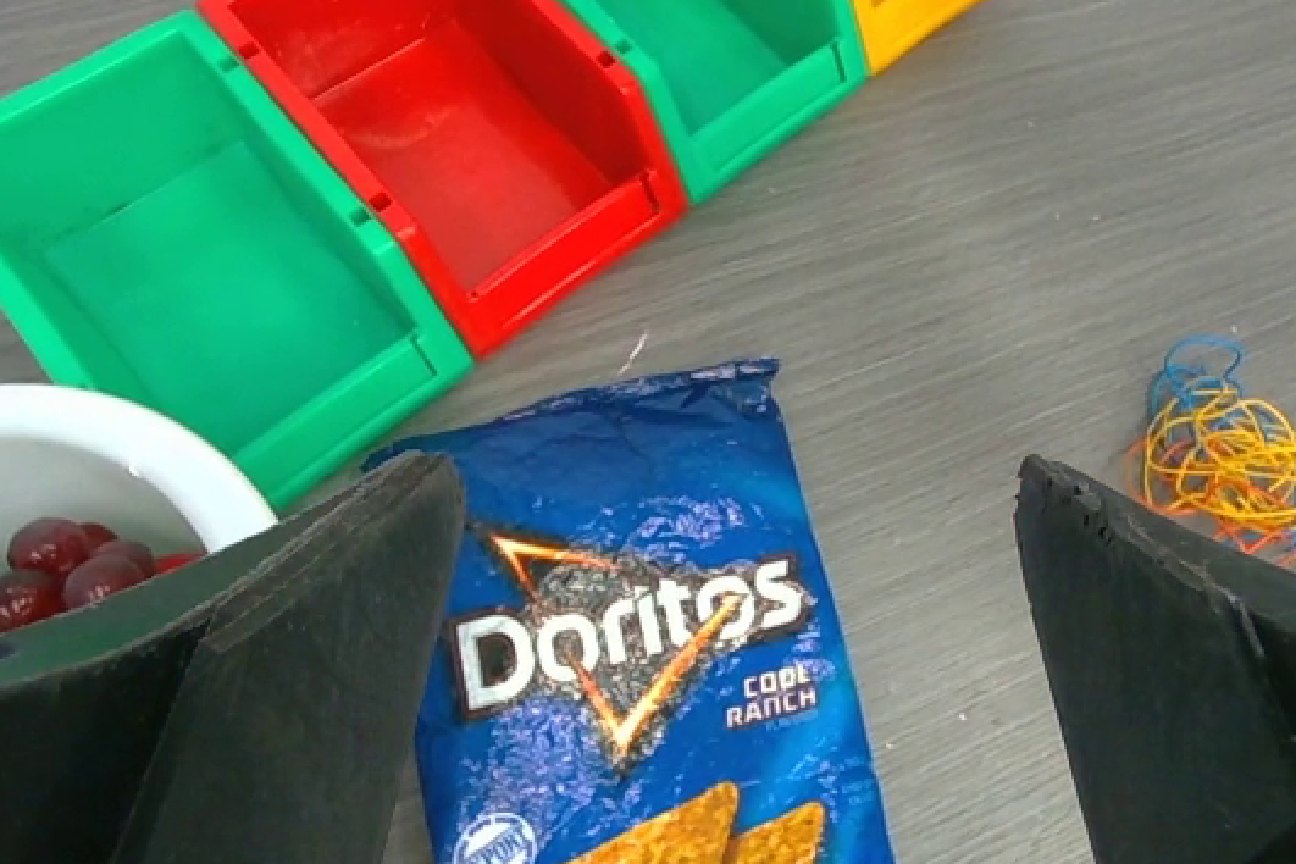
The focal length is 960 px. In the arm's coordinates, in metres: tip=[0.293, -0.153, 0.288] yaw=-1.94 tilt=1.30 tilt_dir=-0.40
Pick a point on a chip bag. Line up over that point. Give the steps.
Chip bag: pixel (645, 755)
Spot straight below the gripper: (661, 669)
Error right in the image ≈ -0.005 m
Error up in the image ≈ -0.031 m
Image right, in the arm's axes = (cos(yaw), sin(yaw)) = (cos(-1.94), sin(-1.94)) = (-0.361, -0.933)
Image up, in the arm's axes = (-sin(yaw), cos(yaw)) = (0.933, -0.361)
Move = error right · image right + error up · image up = -0.005 · (-0.361, -0.933) + (-0.031) · (0.933, -0.361) = (-0.027, 0.016) m
New position = tip + move = (0.293, -0.153) + (-0.027, 0.016) = (0.266, -0.137) m
Distance to move = √((-0.027)² + 0.016²) = 0.031 m
Lined up before the move (within 0.02 m)? 0.031 ≥ 0.02, so no
